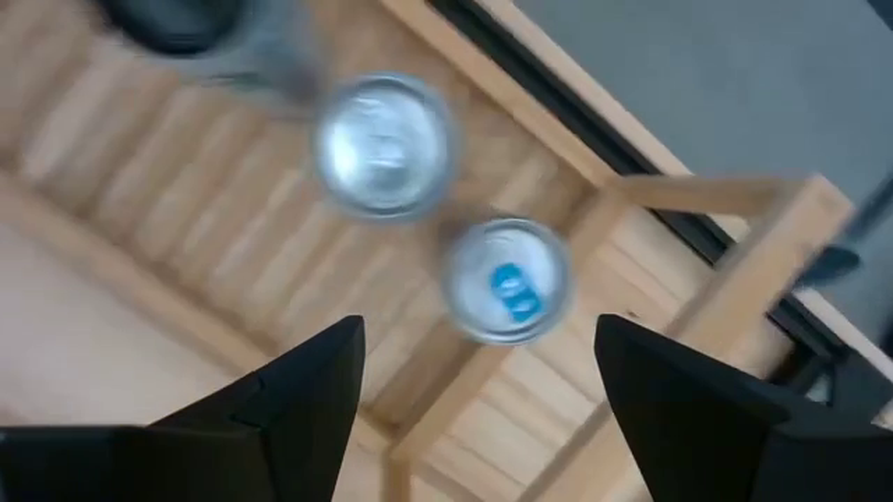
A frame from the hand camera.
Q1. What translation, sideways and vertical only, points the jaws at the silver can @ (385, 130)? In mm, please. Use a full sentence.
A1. The sideways and vertical offset from the gripper's axis to the silver can @ (385, 130) is 33 millimeters to the left and 39 millimeters up.

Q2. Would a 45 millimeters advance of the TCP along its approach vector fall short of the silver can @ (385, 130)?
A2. yes

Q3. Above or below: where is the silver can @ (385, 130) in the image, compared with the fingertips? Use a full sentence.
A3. The silver can @ (385, 130) appears above the fingertips in the image.

